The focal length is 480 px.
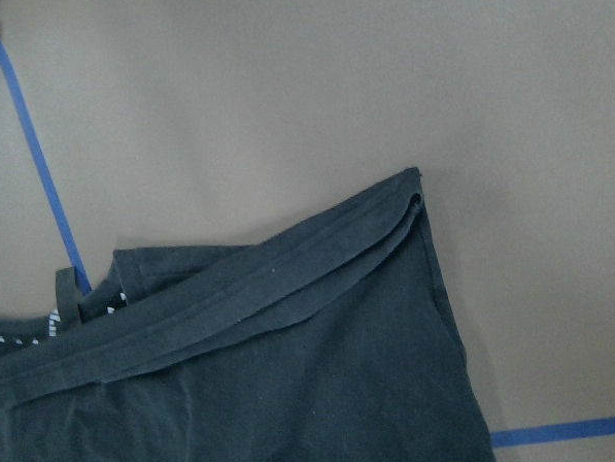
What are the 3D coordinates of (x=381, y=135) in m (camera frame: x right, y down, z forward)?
(0.041, -0.053, 0.262)

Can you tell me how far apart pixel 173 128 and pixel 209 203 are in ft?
0.174

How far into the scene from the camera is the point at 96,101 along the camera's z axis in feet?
1.041

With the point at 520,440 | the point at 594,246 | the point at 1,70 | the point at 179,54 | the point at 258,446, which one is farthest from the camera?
the point at 1,70

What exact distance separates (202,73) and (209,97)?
0.015 meters

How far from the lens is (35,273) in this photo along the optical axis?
1.179 ft

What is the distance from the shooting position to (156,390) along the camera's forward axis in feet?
1.115

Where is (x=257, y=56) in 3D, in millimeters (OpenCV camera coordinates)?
(-30, -102, 277)

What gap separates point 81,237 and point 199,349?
0.119m

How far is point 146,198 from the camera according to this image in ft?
1.039

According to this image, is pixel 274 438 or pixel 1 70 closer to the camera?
pixel 274 438

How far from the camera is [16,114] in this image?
341 mm

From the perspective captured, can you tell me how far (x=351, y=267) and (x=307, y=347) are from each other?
2.24 inches

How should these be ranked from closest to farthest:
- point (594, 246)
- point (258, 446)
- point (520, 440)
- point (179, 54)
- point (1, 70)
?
point (594, 246) < point (520, 440) < point (179, 54) < point (258, 446) < point (1, 70)

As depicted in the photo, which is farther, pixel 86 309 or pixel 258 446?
pixel 86 309

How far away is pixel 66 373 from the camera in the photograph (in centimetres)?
35.7

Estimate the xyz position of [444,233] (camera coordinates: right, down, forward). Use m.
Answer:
(0.075, 0.001, 0.261)

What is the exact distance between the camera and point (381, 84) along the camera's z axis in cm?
25.8

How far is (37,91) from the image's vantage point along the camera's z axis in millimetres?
332

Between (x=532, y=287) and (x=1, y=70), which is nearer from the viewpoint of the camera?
(x=532, y=287)

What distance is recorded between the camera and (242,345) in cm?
30.6

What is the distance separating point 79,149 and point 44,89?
0.164ft

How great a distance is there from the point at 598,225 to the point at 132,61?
28.6 centimetres
